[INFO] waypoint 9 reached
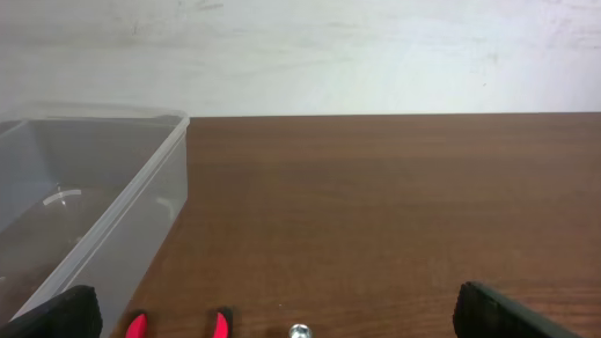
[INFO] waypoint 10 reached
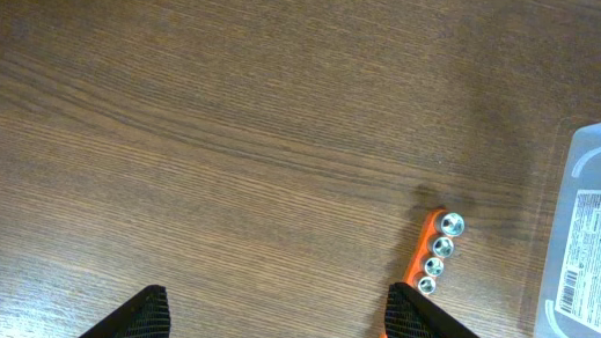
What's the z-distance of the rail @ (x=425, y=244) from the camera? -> 10.4 in
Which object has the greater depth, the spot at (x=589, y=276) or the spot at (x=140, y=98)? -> the spot at (x=140, y=98)
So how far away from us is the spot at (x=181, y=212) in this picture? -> 10.5 in
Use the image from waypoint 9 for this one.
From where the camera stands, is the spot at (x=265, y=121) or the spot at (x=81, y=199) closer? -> the spot at (x=81, y=199)
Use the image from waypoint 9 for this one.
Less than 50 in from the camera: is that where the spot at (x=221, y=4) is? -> yep
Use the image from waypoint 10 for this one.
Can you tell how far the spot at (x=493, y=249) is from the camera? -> 10.9 in
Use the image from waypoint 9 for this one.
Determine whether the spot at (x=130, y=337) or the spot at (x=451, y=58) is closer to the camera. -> the spot at (x=130, y=337)
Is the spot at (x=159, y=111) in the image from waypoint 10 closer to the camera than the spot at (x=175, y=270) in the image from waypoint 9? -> yep
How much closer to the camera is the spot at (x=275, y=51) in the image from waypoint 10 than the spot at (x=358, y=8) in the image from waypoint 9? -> 11.4 in
